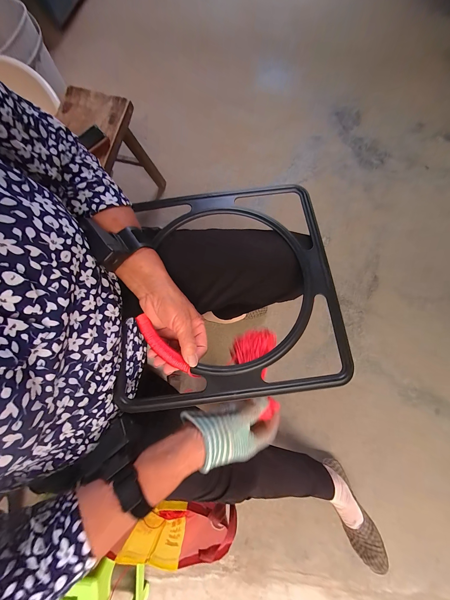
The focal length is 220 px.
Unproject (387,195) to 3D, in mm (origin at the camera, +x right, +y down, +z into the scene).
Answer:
(656, -420, 895)

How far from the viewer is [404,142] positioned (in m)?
1.058

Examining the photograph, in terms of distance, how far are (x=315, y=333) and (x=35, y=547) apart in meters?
0.829

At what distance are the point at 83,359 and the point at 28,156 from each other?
22.1 centimetres

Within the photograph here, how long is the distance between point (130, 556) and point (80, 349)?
1.739ft

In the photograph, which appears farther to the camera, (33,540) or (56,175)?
(56,175)

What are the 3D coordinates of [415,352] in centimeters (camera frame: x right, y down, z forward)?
(69.2, 19.2, 80.7)

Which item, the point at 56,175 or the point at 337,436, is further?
the point at 337,436

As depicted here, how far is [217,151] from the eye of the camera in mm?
1263

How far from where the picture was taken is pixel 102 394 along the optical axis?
272 mm

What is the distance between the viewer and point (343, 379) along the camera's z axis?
0.296m

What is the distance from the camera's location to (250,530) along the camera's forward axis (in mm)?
728

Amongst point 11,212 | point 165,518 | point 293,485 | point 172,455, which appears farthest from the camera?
point 165,518

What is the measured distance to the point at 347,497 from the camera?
63.9cm

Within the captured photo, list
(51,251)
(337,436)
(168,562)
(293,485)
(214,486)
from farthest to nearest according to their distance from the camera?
(337,436) > (293,485) > (168,562) > (214,486) > (51,251)

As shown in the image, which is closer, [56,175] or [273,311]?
[56,175]

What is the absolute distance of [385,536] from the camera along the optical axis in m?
0.700

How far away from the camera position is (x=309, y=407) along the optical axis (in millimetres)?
796

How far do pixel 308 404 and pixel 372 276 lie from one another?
559mm

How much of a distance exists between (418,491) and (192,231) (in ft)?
3.645

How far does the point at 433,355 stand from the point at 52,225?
1.126 m

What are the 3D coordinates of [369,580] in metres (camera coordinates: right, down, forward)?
(0.454, 0.881, 0.700)

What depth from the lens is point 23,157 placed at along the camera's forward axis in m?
0.232
